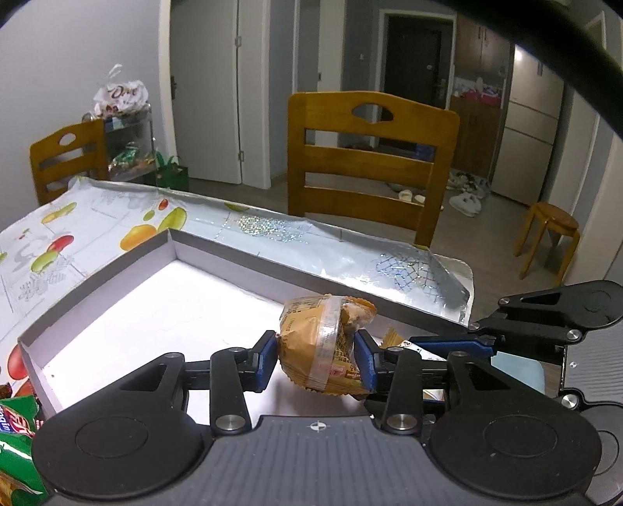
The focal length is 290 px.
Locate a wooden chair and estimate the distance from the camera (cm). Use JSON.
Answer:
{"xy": [370, 164], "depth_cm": 71.1}

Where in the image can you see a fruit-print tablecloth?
[51,238]

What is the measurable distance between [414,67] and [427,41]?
1.434ft

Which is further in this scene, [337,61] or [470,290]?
[337,61]

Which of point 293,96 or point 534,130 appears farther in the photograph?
point 534,130

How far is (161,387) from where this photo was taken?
0.070m

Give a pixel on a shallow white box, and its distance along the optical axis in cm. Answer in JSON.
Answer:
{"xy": [117, 269], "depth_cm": 22.1}

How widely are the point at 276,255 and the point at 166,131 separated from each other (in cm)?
161.6

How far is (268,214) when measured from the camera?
30.2cm

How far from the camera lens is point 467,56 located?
2373 millimetres

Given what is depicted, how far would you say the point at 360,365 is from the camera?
0.402 ft

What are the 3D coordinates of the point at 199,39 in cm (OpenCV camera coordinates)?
(-103.9, -198.8, 181.0)

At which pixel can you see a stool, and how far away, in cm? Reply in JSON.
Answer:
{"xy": [555, 217], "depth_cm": 132.4}

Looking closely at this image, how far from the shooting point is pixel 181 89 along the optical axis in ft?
7.060

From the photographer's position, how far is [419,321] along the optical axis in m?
0.190

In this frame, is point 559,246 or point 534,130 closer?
point 559,246

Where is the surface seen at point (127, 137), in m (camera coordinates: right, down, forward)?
(-0.948, -0.643, 1.115)

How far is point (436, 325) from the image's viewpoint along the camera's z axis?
0.603ft

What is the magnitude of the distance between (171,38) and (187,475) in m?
3.150

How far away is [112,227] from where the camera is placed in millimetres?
348

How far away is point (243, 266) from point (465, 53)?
12.115 ft

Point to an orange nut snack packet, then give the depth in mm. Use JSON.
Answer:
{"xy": [325, 345], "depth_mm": 131}
